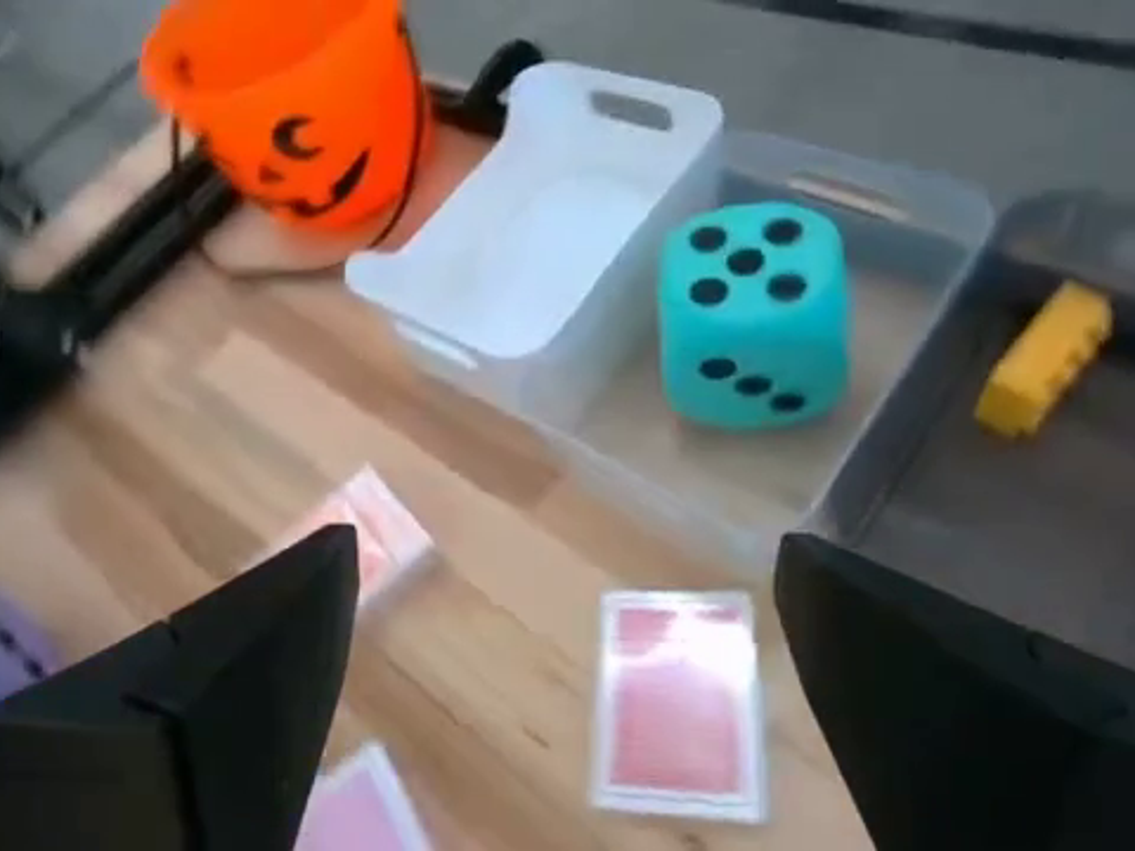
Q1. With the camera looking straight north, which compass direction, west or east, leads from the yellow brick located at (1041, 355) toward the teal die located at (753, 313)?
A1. west

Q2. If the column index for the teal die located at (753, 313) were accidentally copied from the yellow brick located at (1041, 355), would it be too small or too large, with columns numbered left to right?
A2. too large

